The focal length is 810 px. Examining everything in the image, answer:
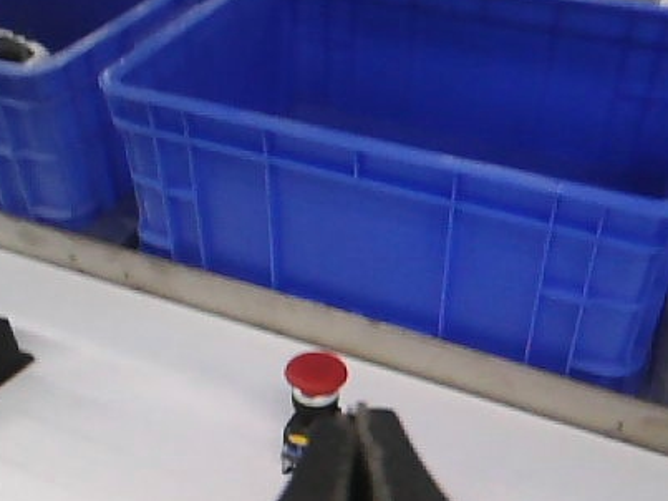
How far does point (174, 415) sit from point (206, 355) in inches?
2.76

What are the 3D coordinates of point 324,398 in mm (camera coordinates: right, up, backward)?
(-6, -88, -485)

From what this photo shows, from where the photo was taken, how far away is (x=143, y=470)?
0.517 m

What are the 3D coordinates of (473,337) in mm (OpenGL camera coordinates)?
(101, -63, -589)

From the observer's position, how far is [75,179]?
0.696m

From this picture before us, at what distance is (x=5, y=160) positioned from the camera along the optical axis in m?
0.690

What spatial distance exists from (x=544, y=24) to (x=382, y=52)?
16.4cm

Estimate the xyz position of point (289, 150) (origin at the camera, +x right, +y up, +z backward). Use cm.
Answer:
(-3.1, 6.9, -55.8)

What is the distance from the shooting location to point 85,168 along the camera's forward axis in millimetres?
701

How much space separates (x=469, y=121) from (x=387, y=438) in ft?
2.454

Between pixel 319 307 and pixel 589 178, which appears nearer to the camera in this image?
pixel 319 307

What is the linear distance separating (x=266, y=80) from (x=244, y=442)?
0.415 metres

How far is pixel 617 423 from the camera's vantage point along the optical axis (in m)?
0.557

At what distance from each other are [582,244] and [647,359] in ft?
0.380

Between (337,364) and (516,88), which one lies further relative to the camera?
(516,88)

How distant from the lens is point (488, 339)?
584 millimetres

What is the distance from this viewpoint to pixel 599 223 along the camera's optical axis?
19.31 inches

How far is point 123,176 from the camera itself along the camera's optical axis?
0.749 metres

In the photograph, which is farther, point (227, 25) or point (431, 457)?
point (227, 25)

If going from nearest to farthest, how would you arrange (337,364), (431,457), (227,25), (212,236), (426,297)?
(337,364) → (431,457) → (426,297) → (212,236) → (227,25)

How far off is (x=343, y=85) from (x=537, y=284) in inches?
15.69

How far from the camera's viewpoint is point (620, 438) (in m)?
0.561

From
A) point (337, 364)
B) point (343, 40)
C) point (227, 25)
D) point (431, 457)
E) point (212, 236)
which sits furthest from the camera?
point (343, 40)
